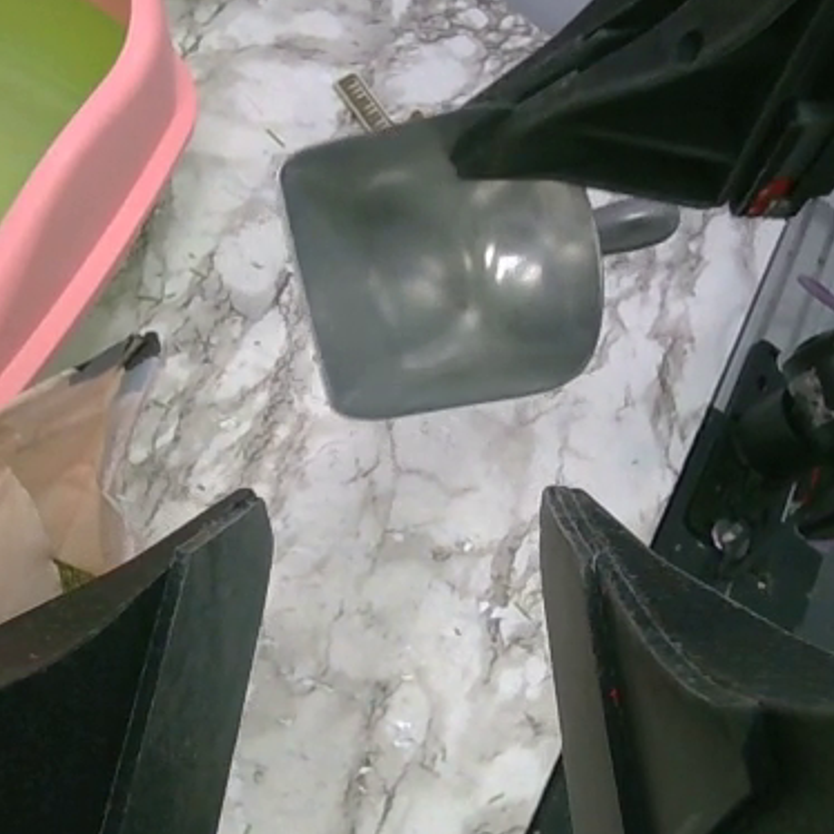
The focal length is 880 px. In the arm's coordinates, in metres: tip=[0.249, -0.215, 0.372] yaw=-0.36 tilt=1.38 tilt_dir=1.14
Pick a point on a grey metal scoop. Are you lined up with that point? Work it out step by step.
Grey metal scoop: pixel (453, 295)
Where the gripper would land, going straight down: (165, 747)
Offset right in the image ≈ 0.034 m
Offset up in the image ≈ 0.091 m
Image right, in the arm's axes = (cos(yaw), sin(yaw)) = (cos(-0.36), sin(-0.36)) = (0.936, -0.352)
Image up, in the arm's axes = (-sin(yaw), cos(yaw)) = (0.352, 0.936)
Move = offset right · image right + offset up · image up = 0.034 · (0.936, -0.352) + 0.091 · (0.352, 0.936) = (0.064, 0.073) m
Goal = tip + move = (0.249, -0.215) + (0.064, 0.073) = (0.313, -0.142) m
Distance to move = √(0.064² + 0.073²) = 0.097 m
Lined up (within 0.02 m)? 0.097 ≥ 0.02, so no
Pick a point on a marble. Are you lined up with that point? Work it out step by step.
Marble: pixel (400, 743)
Where the gripper would land, going straight down: (165, 747)
Offset right in the image ≈ 0.127 m
Offset up in the image ≈ 0.007 m
Image right, in the arm's axes = (cos(yaw), sin(yaw)) = (cos(-0.36), sin(-0.36)) = (0.936, -0.352)
Image up, in the arm's axes = (-sin(yaw), cos(yaw)) = (0.352, 0.936)
Move = offset right · image right + offset up · image up = 0.127 · (0.936, -0.352) + 0.007 · (0.352, 0.936) = (0.121, -0.038) m
Goal = tip + move = (0.249, -0.215) + (0.121, -0.038) = (0.370, -0.253) m
Distance to move = √(0.121² + (-0.038)²) = 0.127 m
Lined up (within 0.02 m)? 0.127 ≥ 0.02, so no
